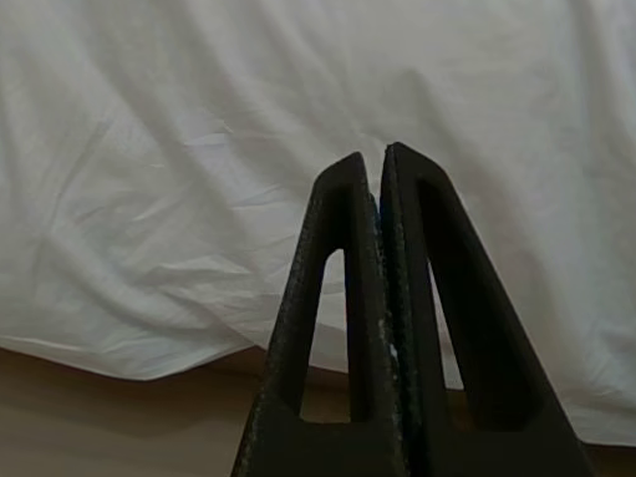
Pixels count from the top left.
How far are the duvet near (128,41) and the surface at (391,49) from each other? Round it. about 18 centimetres
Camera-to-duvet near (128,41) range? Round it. about 54 centimetres
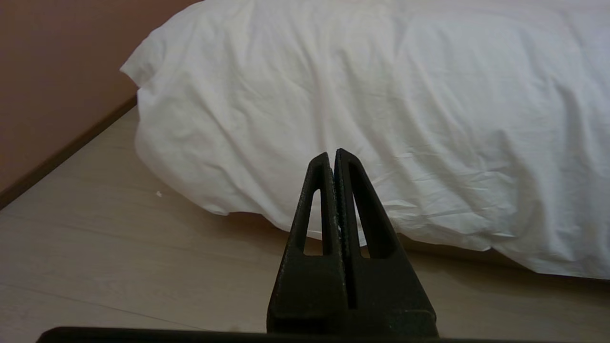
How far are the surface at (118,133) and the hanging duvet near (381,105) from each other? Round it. about 123 centimetres
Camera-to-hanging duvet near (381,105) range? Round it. about 53 centimetres
